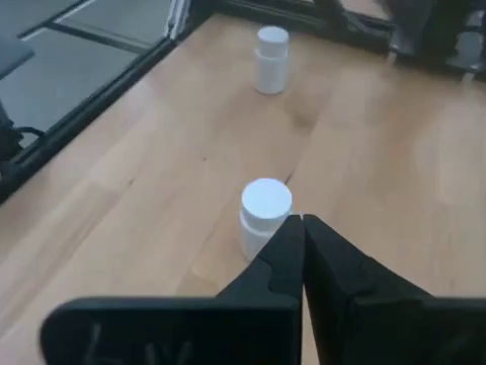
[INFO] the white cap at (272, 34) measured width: 3.2 cm
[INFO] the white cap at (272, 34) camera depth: 37.4 cm
